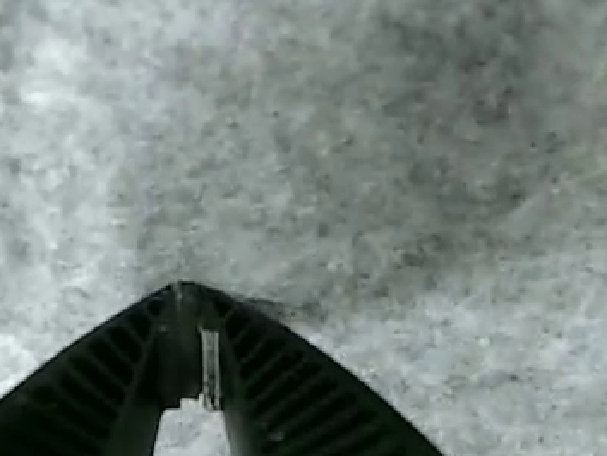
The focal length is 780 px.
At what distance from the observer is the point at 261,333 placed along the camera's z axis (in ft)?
0.366

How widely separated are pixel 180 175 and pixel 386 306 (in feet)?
0.130

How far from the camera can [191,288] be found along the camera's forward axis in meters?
0.115

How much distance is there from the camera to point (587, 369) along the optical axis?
13.7cm

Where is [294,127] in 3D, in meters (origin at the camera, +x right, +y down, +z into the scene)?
(-0.001, -0.013, 0.102)

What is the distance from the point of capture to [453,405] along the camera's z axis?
0.139 meters

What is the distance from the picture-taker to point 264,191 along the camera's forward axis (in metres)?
0.108

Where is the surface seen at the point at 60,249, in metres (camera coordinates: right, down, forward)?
(-0.035, 0.003, 0.110)

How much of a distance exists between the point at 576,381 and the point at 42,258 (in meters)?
0.090

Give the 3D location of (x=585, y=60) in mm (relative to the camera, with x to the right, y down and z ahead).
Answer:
(35, -21, 101)

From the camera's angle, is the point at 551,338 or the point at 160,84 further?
the point at 551,338

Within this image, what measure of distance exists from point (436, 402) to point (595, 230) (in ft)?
0.132

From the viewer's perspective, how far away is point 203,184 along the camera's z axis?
106 millimetres

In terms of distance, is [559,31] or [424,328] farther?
[424,328]

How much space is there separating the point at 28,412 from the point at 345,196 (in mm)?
50

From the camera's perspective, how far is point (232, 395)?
0.103 metres

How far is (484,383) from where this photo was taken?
0.447ft

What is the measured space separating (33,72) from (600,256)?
0.281ft

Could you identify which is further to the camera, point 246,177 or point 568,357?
point 568,357

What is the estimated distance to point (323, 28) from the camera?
0.309 feet
